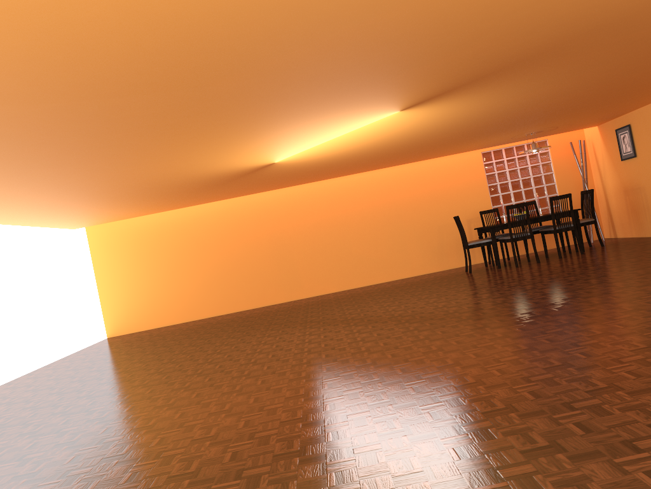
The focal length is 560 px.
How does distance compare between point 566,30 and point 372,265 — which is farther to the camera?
point 372,265

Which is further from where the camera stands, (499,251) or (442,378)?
(499,251)

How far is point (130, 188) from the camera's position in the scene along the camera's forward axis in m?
5.70

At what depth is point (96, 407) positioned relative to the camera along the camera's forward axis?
12.4 feet

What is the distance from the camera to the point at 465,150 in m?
8.26

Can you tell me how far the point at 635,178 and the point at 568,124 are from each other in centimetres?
126

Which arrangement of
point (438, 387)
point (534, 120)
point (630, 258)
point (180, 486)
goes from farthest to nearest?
point (534, 120) > point (630, 258) > point (438, 387) > point (180, 486)

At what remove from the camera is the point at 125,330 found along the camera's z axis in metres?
8.80

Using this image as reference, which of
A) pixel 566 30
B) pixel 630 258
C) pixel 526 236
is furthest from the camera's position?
pixel 526 236

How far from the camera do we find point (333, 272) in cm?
886

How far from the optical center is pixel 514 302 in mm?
4663

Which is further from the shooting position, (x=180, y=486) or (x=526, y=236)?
(x=526, y=236)

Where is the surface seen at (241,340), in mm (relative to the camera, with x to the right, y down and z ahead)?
(-824, 950, 5559)

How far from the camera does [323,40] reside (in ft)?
8.68

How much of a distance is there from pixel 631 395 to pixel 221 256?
728 cm

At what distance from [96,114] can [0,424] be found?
2.31 meters

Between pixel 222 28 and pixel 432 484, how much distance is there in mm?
1856

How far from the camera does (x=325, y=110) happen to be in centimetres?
404

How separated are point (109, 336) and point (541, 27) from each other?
305 inches

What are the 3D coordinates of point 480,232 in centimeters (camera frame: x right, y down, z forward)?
(220, -17, 800)

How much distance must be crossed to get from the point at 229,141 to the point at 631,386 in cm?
327

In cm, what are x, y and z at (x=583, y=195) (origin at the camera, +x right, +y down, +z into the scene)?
(364, -70, 797)

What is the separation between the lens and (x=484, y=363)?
296 cm
